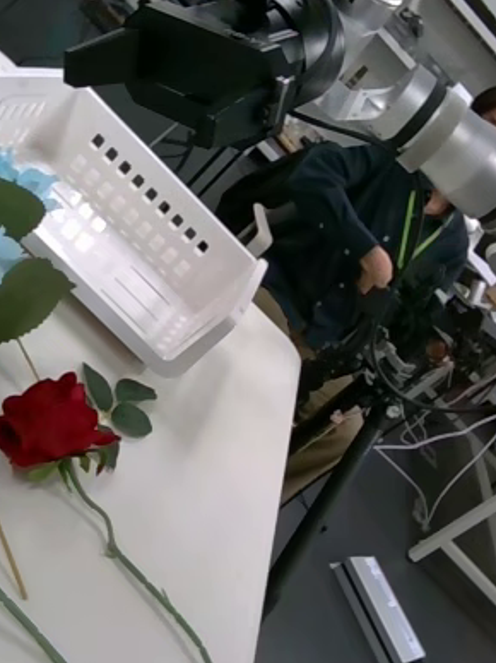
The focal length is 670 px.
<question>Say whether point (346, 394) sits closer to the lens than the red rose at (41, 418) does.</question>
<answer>No</answer>
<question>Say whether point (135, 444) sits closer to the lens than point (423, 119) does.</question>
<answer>No</answer>
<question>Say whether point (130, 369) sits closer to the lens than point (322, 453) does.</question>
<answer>Yes</answer>
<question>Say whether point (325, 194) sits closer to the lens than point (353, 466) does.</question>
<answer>No</answer>
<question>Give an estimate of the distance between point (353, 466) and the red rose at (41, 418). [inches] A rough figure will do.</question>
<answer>33</answer>
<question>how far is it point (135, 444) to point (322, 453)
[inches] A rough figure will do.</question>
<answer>31</answer>
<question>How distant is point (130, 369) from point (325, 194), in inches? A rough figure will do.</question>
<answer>40</answer>
